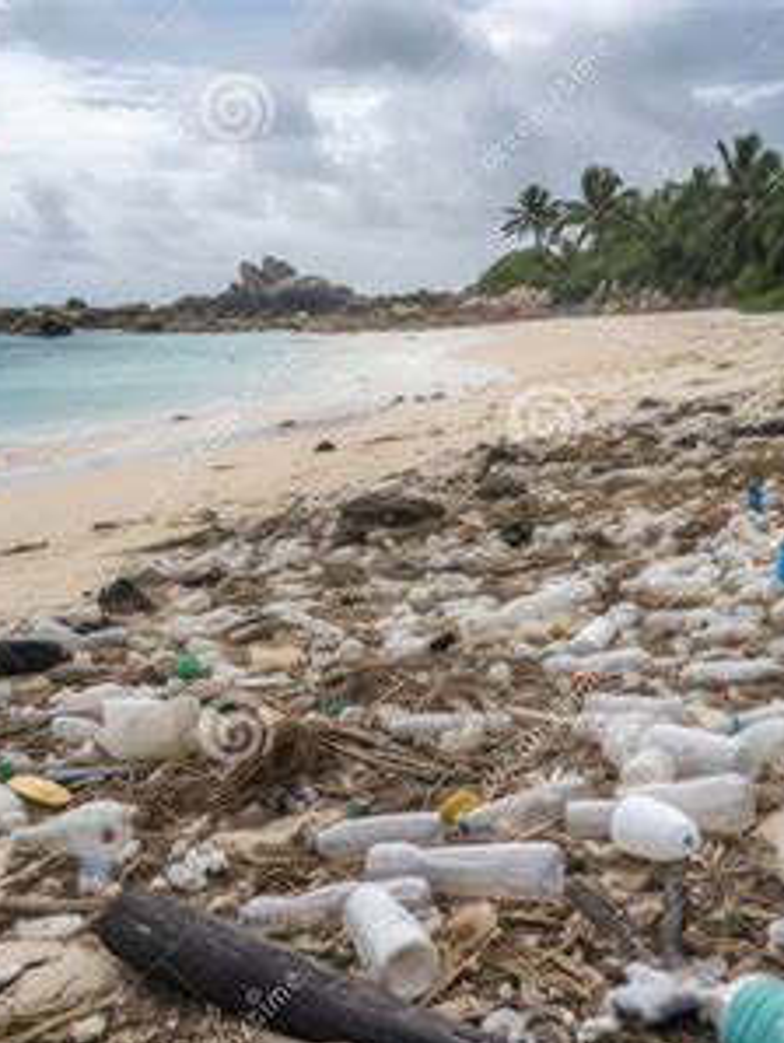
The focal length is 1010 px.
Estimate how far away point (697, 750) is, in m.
2.888
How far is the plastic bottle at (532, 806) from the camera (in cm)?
276.0
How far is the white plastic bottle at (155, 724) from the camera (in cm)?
339.1
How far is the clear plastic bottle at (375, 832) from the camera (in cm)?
269.5
